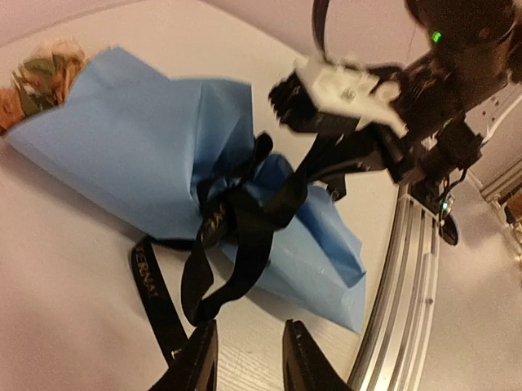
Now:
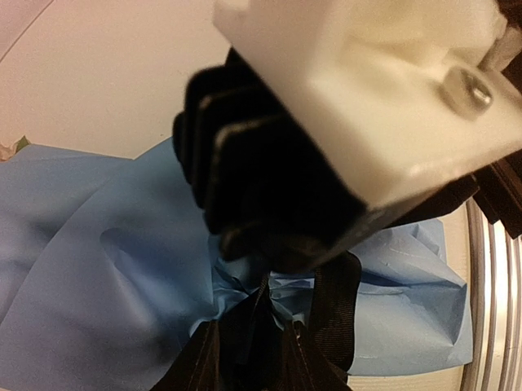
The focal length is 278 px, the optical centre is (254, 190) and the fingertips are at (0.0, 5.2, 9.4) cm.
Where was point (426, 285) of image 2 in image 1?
[338, 261]
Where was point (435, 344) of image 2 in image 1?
[334, 281]
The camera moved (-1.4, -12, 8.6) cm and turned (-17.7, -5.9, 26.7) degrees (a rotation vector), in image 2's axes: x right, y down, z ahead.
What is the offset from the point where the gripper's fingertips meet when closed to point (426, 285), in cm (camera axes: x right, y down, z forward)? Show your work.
In image 1: (338, 261)
Lens distortion: too large to triangulate
Depth ≈ 15.0 cm
Right of the camera ≈ 11.3 cm
Down from the camera ≈ 6.2 cm
From the fingertips = (right, down, depth) - fingertips = (11.3, 6.2, 15.0) - (0.0, 5.2, 9.4) = (11.3, 1.0, 5.6) cm
Between the fingers? no
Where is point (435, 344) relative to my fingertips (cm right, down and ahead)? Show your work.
In image 1: (334, 281)
Lens distortion: too large to triangulate
Depth ≈ 12.8 cm
Right of the camera ≈ 11.2 cm
Down from the camera ≈ 9.5 cm
From the fingertips = (right, down, depth) - fingertips = (11.2, 9.5, 12.8) - (0.0, 5.2, 9.4) = (11.2, 4.3, 3.4) cm
Between the fingers? no
